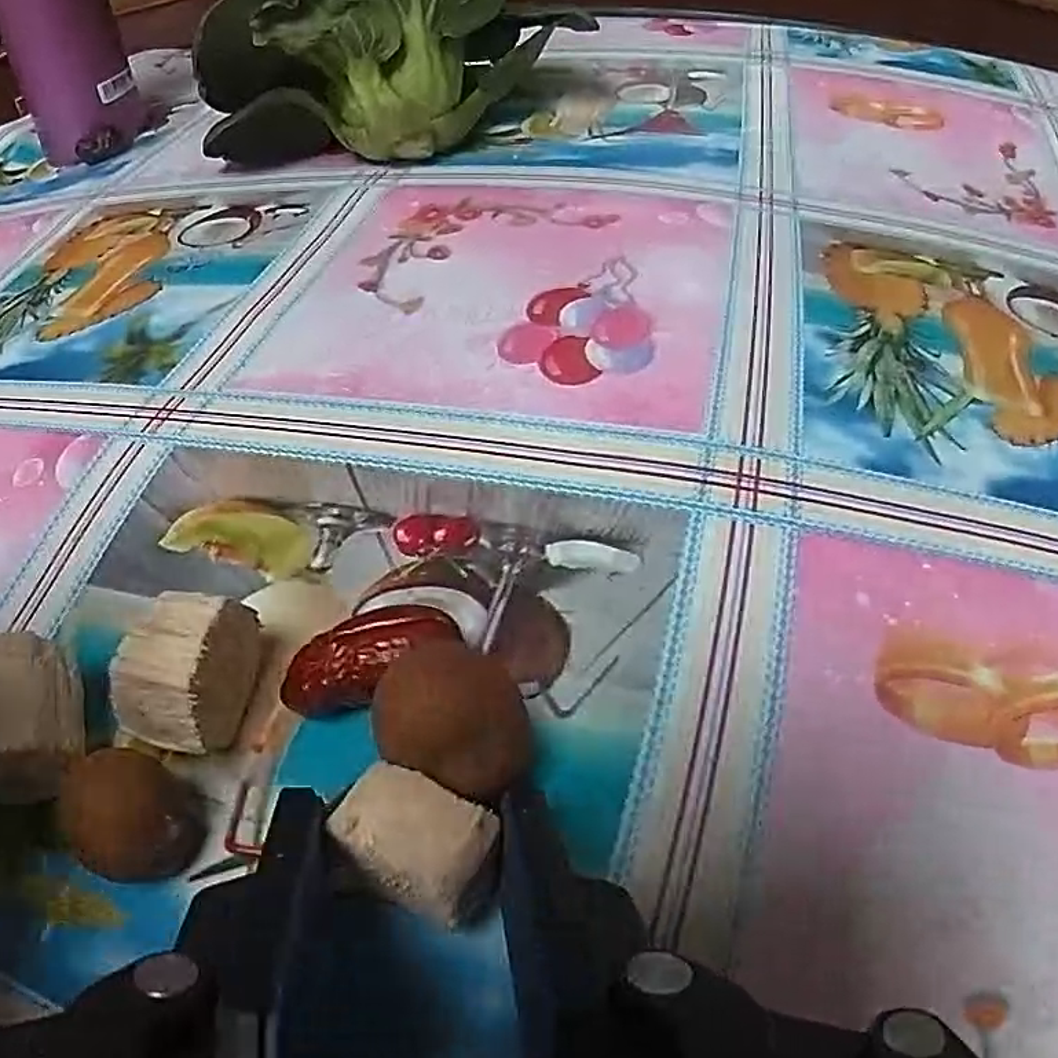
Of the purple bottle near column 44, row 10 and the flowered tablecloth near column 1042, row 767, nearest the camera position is the flowered tablecloth.
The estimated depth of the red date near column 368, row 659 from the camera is 13.8 cm.
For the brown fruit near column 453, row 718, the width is 2.5 cm.
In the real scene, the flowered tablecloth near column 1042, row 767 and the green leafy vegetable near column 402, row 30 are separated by 30.5 cm, point to point.
